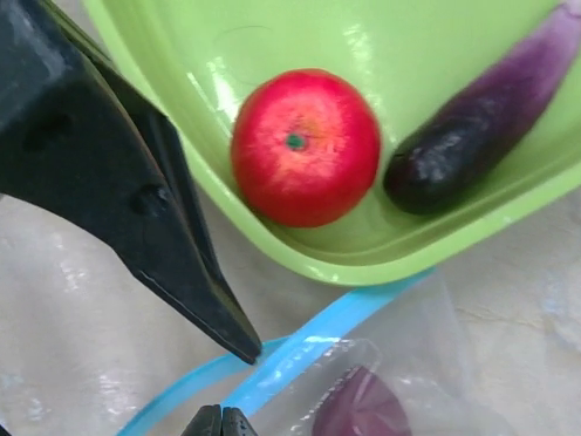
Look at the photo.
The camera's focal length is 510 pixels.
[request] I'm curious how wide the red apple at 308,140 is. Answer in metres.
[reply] My estimate is 0.069 m.
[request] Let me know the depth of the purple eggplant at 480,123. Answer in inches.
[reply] The purple eggplant at 480,123 sits about 9.9 in away.
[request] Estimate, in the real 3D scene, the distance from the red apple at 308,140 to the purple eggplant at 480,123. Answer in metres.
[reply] It's about 0.094 m.
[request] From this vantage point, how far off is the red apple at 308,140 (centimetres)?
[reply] 22.7 cm or so.
